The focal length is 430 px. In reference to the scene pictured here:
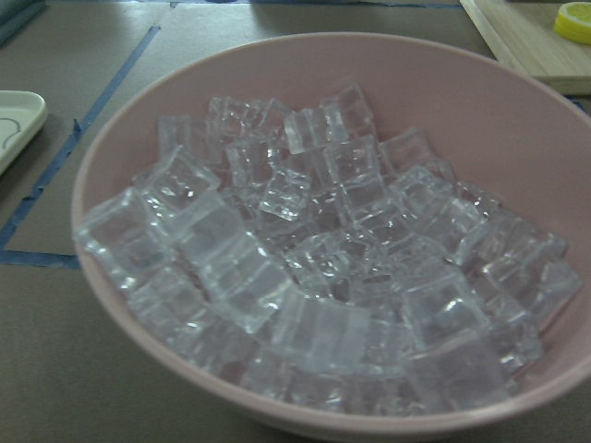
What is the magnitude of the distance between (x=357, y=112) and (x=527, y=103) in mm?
86

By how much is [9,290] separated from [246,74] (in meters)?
0.187

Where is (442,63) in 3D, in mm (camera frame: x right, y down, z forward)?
(79, -87, 232)

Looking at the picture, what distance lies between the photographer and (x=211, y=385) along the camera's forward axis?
0.113 meters

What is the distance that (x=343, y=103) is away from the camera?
9.59 inches

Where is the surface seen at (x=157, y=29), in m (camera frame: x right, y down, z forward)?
(-0.161, -0.226, 0.498)

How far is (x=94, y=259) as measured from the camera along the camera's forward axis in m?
0.143

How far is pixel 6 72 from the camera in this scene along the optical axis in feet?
1.435

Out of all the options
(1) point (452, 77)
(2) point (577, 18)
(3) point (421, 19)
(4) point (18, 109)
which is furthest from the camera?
(3) point (421, 19)

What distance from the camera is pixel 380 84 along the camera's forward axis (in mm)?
242

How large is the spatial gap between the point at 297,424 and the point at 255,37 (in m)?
0.445

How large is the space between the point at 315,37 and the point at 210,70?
2.32 inches

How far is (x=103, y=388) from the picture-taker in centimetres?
21.1

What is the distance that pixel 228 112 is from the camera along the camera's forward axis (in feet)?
0.736

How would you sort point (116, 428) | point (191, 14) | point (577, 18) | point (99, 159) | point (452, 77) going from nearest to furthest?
point (99, 159) → point (116, 428) → point (452, 77) → point (577, 18) → point (191, 14)

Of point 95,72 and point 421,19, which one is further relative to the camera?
point 421,19

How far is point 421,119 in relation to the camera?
0.808ft

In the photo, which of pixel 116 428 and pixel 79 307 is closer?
pixel 116 428

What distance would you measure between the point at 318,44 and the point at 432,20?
32.1cm

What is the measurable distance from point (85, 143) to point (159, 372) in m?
0.216

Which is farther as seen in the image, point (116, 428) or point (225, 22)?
point (225, 22)

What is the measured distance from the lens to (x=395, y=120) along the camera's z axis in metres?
0.248

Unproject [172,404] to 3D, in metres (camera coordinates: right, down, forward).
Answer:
(-0.059, 0.086, 0.204)
